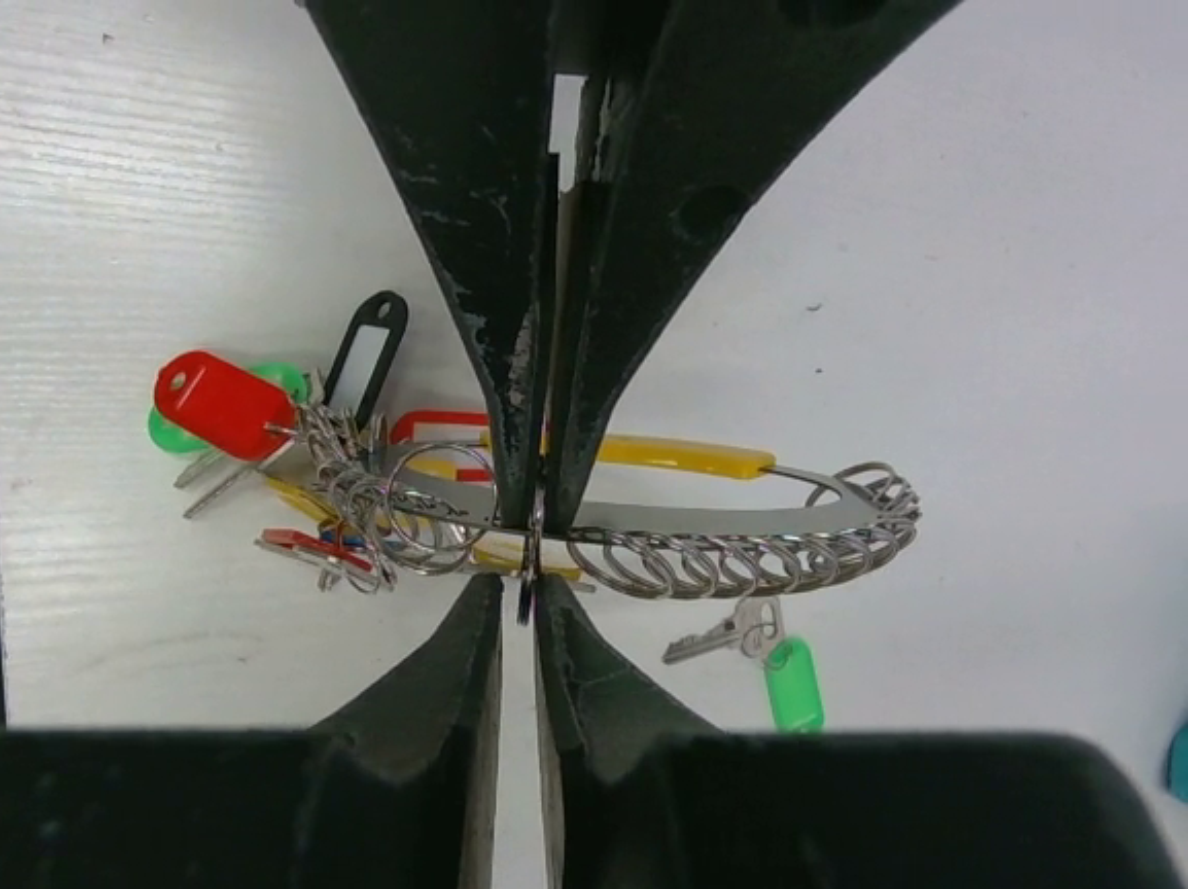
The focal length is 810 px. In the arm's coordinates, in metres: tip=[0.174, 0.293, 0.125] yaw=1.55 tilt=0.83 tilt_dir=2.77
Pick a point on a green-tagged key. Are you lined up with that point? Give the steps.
Green-tagged key: pixel (791, 678)
Spot straight below the gripper: (395, 506)
Gap right in the picture: about 0.154 m
Gap up in the picture: about -0.075 m
Picture right, in the arm's axes = (cos(yaw), sin(yaw)) = (cos(1.55), sin(1.55)) = (0.021, 1.000)
Picture up, in the arm's axes = (-sin(yaw), cos(yaw)) = (-1.000, 0.021)
Move = gap right * picture right + gap up * picture up = 0.154 * (0.021, 1.000) + (-0.075) * (-1.000, 0.021) = (0.078, 0.152) m
New position = tip + move = (0.174, 0.293) + (0.078, 0.152) = (0.252, 0.445) m
Distance to move = sqrt(0.078^2 + 0.152^2) = 0.171 m
Lined up (within 0.02 m)? 0.171 >= 0.02, so no
